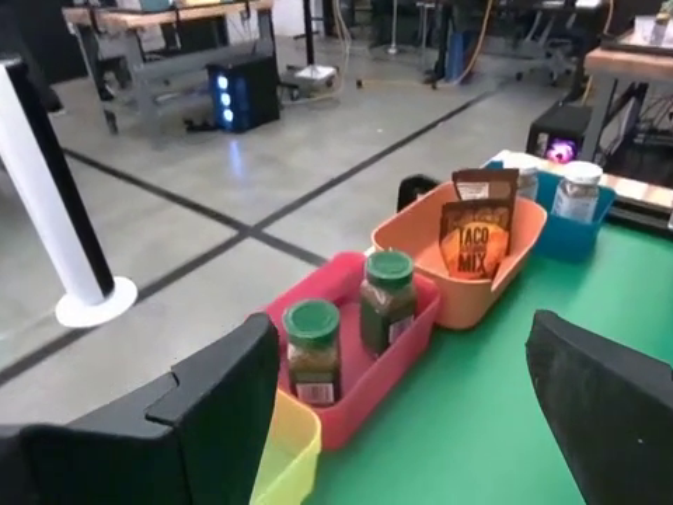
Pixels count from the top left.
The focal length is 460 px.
[request] Which one is farther, camera-wise: the point at (80, 403) or the point at (51, 460)?
[reply] point at (80, 403)
[request] How far are the point at (87, 35) and the point at (167, 272) from each other in m? Round it.
[reply] 2.3
[request] Which lies at the greater depth: the point at (218, 373) or the point at (412, 449)?
[reply] point at (412, 449)
[request] Depth-wise, the point at (87, 35) or the point at (390, 112): which comes first?
[reply] point at (87, 35)
[request] How far is the point at (412, 449) located from the point at (80, 403) in m? Round it.
[reply] 1.5
